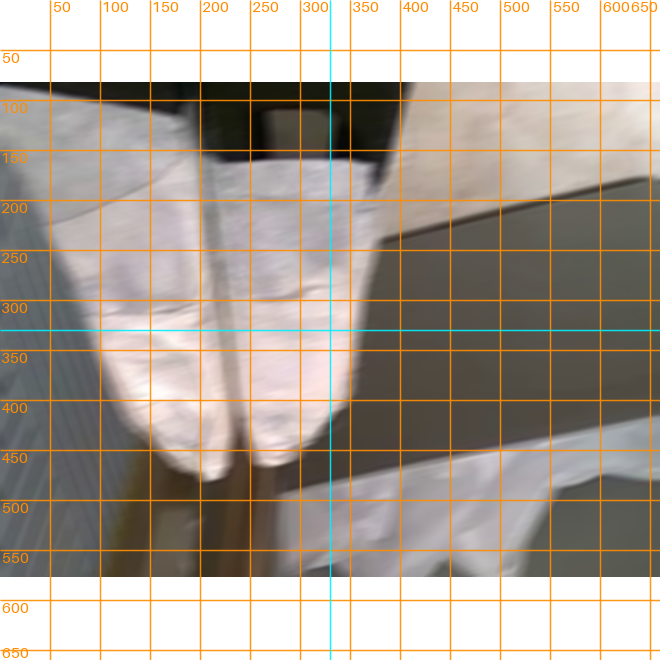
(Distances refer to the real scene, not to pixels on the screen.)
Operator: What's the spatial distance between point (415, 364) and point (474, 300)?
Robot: Approximately 7.6 cm
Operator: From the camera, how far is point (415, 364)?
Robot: Approximately 62.2 cm
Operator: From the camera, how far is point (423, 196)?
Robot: Approximately 78.2 cm
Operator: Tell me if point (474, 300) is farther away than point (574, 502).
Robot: No
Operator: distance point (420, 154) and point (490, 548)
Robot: Approximately 29.6 cm
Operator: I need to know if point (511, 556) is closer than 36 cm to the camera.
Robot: No
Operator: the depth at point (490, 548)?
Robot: Approximately 76.6 cm
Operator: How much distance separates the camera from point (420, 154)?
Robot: Approximately 76.5 cm
